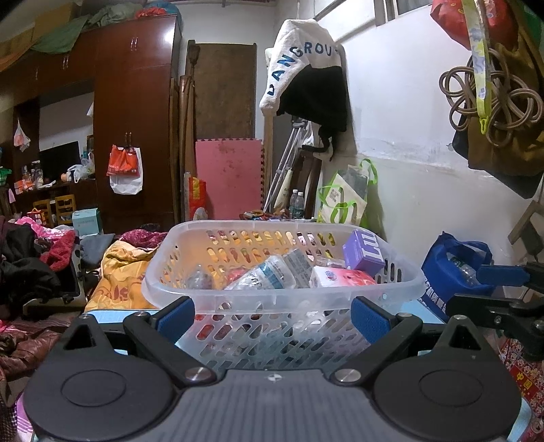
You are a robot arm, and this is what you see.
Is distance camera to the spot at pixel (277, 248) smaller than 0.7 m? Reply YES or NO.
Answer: YES
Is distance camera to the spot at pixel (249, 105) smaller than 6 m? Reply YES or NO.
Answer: YES
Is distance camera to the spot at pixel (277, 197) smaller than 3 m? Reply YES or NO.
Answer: YES
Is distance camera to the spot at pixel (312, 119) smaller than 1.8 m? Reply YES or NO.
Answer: YES
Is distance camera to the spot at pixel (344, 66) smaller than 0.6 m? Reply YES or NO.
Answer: NO
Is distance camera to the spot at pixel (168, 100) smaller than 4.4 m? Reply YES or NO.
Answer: YES
